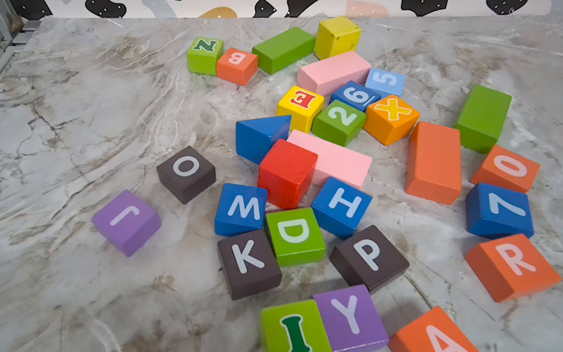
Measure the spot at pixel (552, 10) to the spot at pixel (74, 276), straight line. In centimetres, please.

~60.0 centimetres

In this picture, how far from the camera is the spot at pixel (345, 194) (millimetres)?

~210 millimetres

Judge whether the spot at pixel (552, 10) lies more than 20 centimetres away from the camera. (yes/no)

Yes

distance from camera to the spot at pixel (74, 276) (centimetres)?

~16.7 centimetres

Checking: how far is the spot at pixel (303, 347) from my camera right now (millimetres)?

~143 millimetres

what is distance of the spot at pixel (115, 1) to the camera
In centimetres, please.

~37.7 centimetres

